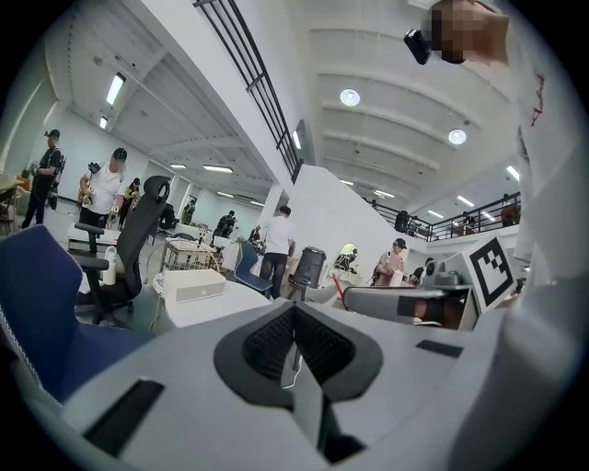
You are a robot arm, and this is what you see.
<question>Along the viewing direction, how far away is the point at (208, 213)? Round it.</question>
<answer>5.3 m</answer>
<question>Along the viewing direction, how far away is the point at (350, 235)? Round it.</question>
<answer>3.8 m</answer>
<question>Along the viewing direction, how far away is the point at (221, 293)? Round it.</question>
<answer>0.6 m</answer>
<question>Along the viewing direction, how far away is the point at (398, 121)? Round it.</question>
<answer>3.4 m</answer>
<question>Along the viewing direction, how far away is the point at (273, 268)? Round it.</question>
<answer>2.0 m</answer>
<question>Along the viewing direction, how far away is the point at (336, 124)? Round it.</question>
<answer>4.7 m</answer>
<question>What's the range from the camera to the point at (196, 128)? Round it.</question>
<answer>2.1 m</answer>
